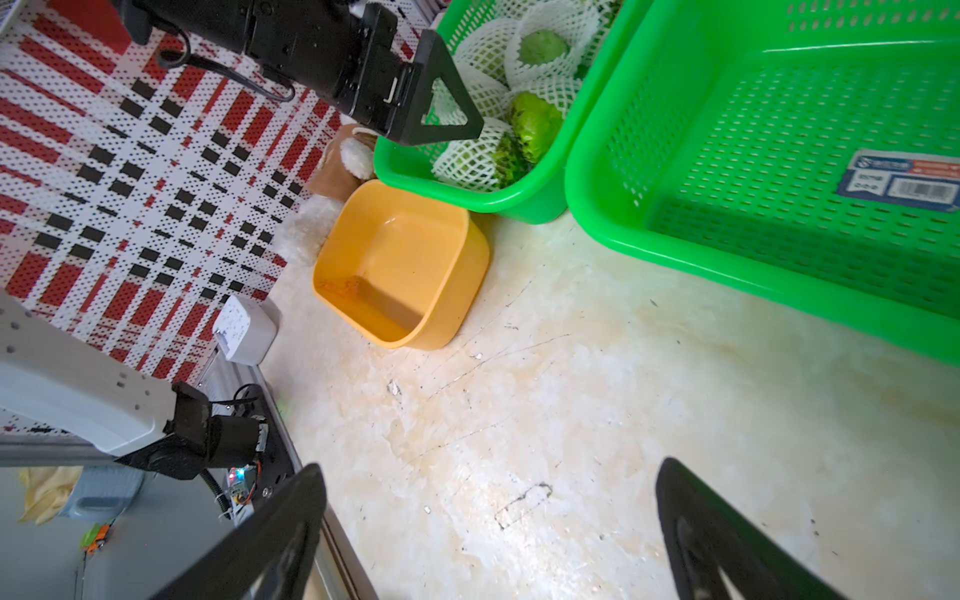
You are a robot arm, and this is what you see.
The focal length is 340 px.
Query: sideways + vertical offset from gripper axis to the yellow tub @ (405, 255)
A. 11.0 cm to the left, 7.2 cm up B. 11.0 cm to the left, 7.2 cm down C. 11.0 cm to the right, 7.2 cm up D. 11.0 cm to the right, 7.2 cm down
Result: B.
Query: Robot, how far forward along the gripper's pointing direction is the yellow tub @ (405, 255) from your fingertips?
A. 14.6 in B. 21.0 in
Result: A.
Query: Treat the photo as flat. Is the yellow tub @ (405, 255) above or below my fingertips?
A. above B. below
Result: A.
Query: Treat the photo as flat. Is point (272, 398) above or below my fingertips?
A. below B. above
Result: B.
